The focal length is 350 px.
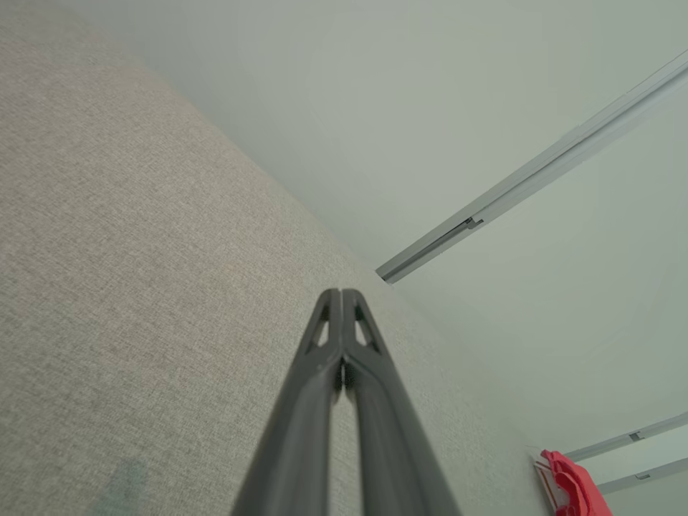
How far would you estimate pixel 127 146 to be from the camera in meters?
0.28

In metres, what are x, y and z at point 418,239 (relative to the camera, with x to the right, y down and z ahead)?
(0.171, -0.042, 0.804)

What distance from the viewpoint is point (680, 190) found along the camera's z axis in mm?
708

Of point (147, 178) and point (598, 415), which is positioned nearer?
point (147, 178)

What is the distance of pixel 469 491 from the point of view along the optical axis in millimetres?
341

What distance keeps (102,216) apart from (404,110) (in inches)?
22.38

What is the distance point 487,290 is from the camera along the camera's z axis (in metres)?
0.87

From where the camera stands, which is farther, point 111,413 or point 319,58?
point 319,58

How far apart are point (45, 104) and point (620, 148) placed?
34.63 inches

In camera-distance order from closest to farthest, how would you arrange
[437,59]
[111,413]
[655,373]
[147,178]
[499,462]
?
[111,413] < [147,178] < [499,462] < [437,59] < [655,373]

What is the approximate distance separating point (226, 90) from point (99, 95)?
0.40 metres

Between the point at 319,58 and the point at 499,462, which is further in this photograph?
the point at 319,58

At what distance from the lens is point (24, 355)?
0.15m

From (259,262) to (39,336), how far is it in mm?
168

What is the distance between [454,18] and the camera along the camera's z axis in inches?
22.83

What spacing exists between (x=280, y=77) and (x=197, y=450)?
62.6 centimetres

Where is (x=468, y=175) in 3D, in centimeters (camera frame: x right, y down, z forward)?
(25.5, -16.9, 72.1)

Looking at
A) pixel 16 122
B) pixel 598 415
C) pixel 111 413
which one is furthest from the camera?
pixel 598 415

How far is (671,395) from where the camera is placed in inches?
39.99

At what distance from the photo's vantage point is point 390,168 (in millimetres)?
719

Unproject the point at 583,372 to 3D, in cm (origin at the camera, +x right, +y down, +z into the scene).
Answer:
(70.5, 33.5, 98.9)

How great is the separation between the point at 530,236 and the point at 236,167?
67.1 cm

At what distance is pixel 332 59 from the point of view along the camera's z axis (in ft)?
2.04
